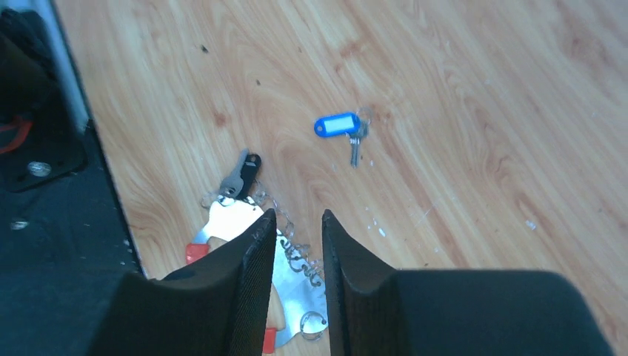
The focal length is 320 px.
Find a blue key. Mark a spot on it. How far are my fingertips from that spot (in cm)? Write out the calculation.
Where the fingertips would meet: at (298, 218), depth ≈ 14.9 cm
Blue key: at (341, 124), depth ≈ 33.2 cm
Ahead = object depth - fingertip depth = 33.2 - 14.9 = 18.3 cm
Right of the fingertips ≈ 3.7 cm
Down from the fingertips ≈ -7.3 cm
Straight-line distance = √(ahead² + right² + down²) = √(18.3² + 3.7² + (-7.3)²) = 20.0 cm
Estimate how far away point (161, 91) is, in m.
0.334
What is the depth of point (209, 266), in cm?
8.2
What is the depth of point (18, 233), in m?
0.278
